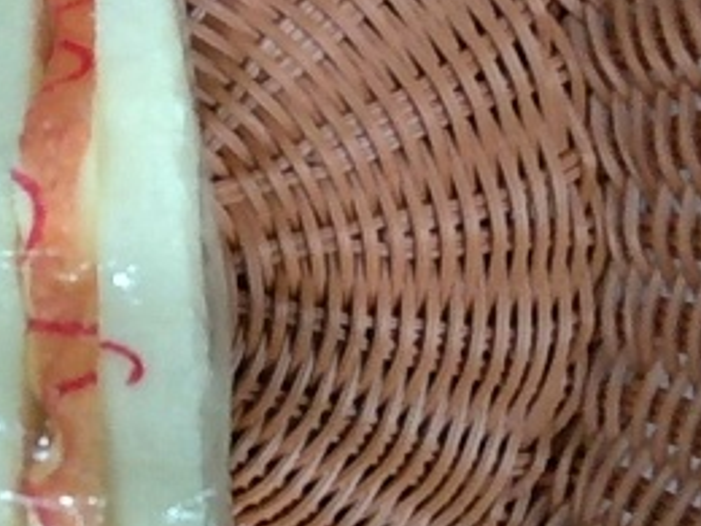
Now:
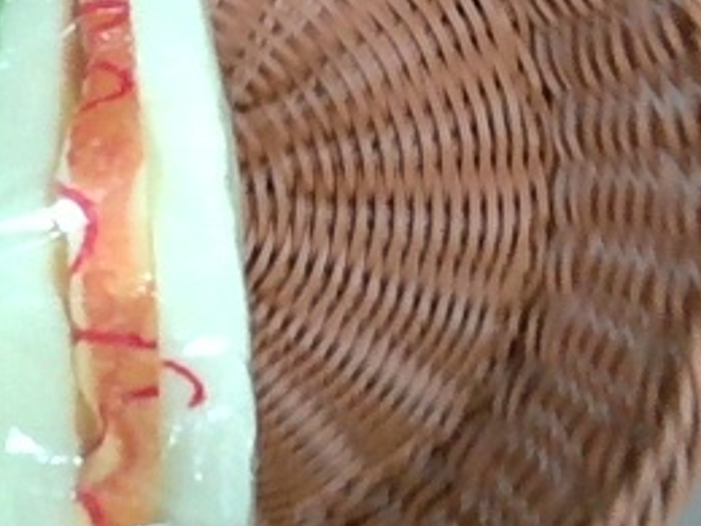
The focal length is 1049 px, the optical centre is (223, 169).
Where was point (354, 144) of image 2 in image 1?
[354, 231]
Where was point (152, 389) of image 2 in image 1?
moved
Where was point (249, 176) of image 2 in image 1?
[215, 264]
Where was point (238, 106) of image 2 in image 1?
[209, 167]
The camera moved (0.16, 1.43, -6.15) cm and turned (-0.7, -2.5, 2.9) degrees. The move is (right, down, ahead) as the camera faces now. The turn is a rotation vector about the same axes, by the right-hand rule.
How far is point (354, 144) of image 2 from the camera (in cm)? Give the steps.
Same point in image 1: (354, 231)
Lens distortion: small
With the camera's turn undone = (354, 231) rotated by (0.7, 2.5, -2.9) degrees = (403, 211)
Shift in y = 211 - 144 = 67 px
Pixels from centre = 211 - 169 = 42 px
Depth = (focal length · move down - pixels from centre · move ahead) / shift = (1049 · 1.43 - 42 · (-6.15)) / 67 = (1500.07 - (-258.3)) / 67 = 1758.37 / 67 = 26.2 cm
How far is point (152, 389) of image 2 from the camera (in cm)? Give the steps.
Same point in image 1: it moved, so can't triangulate
Depth by eye ≈ 12.8 cm
